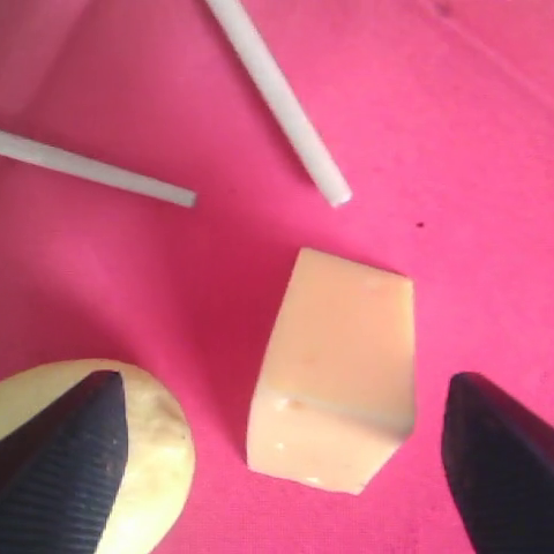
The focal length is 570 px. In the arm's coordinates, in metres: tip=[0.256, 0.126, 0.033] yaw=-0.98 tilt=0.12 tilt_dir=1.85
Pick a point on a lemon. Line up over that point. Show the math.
Lemon: pixel (157, 454)
Spot straight below the gripper: (290, 411)
Error right in the image ≈ -0.032 m
Error up in the image ≈ -0.021 m
Image right, in the arm's axes = (cos(yaw), sin(yaw)) = (cos(-0.98), sin(-0.98)) = (0.557, -0.830)
Image up, in the arm's axes = (-sin(yaw), cos(yaw)) = (0.830, 0.557)
Move = error right × image right + error up × image up = -0.032 × (0.557, -0.830) + (-0.021) × (0.830, 0.557) = (-0.035, 0.015) m
Target = tip + move = (0.256, 0.126) + (-0.035, 0.015) = (0.221, 0.141) m
Distance to move = √((-0.035)² + 0.015²) = 0.038 m
Lined up before moving (within 0.02 m)? 0.038 ≥ 0.02, so no
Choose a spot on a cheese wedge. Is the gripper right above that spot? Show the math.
Cheese wedge: pixel (337, 362)
Spot straight below the gripper: (290, 411)
Error right in the image ≈ 0.010 m
Error up in the image ≈ 0.008 m
Image right, in the arm's axes = (cos(yaw), sin(yaw)) = (cos(-0.98), sin(-0.98)) = (0.557, -0.830)
Image up, in the arm's axes = (-sin(yaw), cos(yaw)) = (0.830, 0.557)
Move = error right × image right + error up × image up = 0.010 × (0.557, -0.830) + 0.008 × (0.830, 0.557) = (0.012, -0.004) m
Target = tip + move = (0.256, 0.126) + (0.012, -0.004) = (0.268, 0.122) m
Distance to move = √(0.012² + (-0.004)²) = 0.013 m
Lined up (within 0.02 m)? 0.013 < 0.02, so yes
